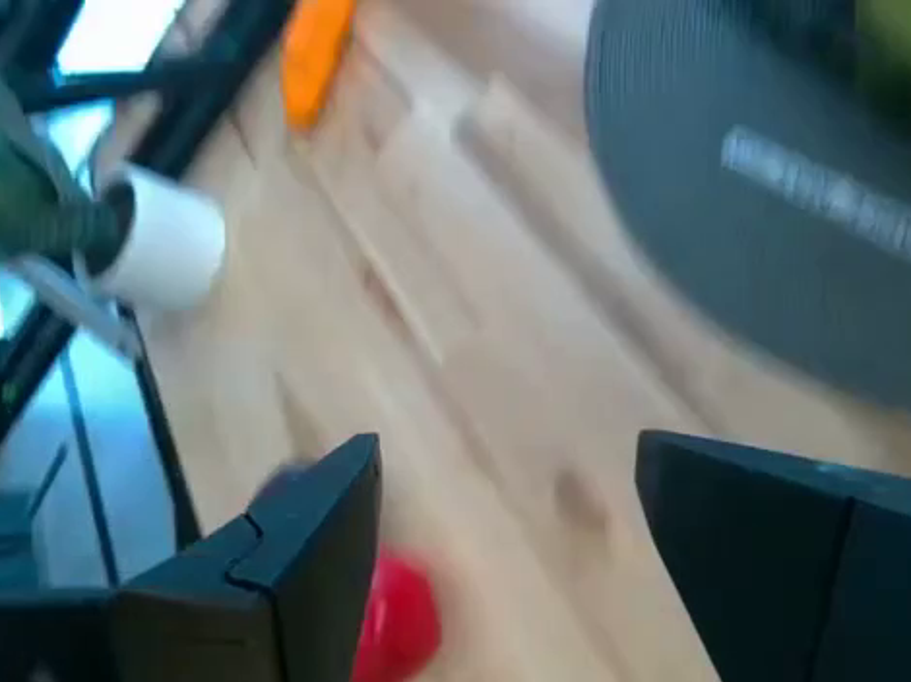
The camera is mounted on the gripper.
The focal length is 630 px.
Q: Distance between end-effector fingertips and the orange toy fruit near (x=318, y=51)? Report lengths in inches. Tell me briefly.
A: Measured from the fingertips, the orange toy fruit near (x=318, y=51) is 16.4 inches away.
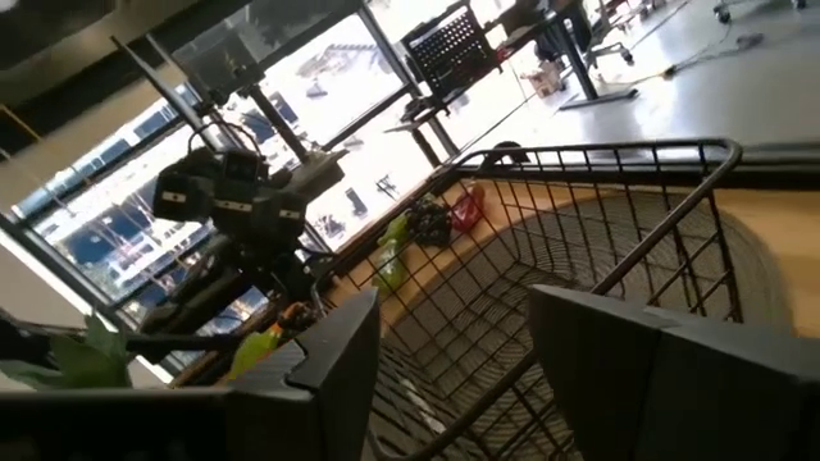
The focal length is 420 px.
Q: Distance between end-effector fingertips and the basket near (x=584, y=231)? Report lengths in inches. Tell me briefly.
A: Measured from the fingertips, the basket near (x=584, y=231) is 13.9 inches away.
